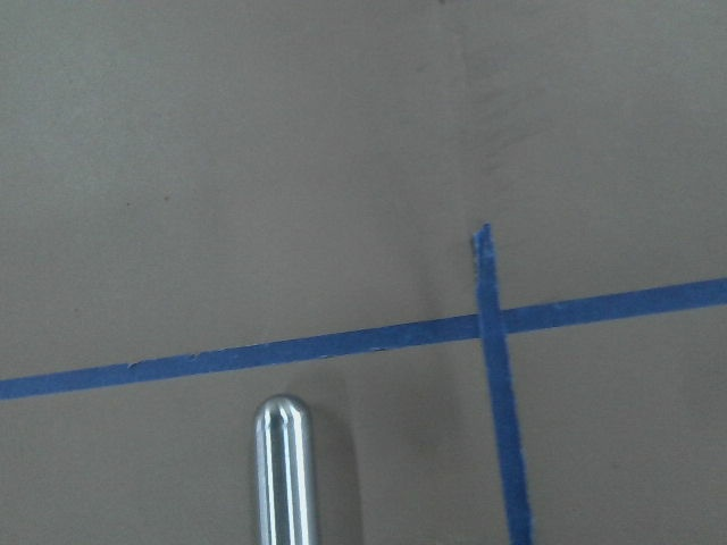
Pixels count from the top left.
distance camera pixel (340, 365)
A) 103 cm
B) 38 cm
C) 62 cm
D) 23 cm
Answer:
D)
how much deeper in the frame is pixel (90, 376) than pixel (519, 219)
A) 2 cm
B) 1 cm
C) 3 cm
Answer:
C)
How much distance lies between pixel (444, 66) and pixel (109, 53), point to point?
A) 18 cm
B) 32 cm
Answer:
A)
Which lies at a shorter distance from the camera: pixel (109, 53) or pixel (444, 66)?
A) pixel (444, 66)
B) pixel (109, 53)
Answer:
A)
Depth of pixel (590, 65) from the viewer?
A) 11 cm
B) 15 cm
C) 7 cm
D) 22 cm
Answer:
D)
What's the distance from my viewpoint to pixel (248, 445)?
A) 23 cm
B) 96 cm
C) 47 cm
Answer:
A)
